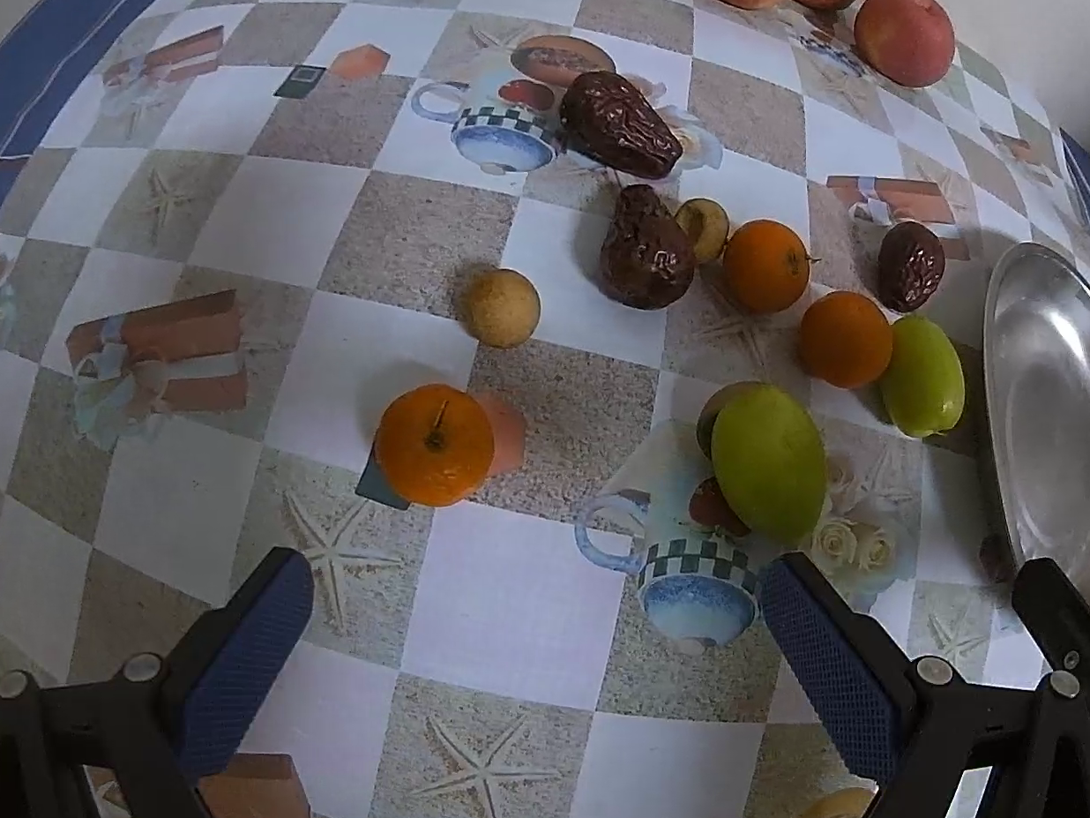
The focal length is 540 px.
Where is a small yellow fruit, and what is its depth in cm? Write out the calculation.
Position in the image: (502, 300)
Edge pixels: (501, 268), (501, 348)
Size in the image = 348 - 268 = 80 px
True size ~ 2.6 cm
Distance from the camera = focal length * true size / size in the image = 540 * 2.6 / 80 = 17.6 cm
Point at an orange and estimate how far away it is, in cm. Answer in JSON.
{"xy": [844, 332], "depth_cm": 17.8}
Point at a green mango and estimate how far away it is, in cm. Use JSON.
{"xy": [922, 383], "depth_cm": 17.5}
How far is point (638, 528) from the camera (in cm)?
17.8
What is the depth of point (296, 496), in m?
0.17
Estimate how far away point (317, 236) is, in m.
0.20
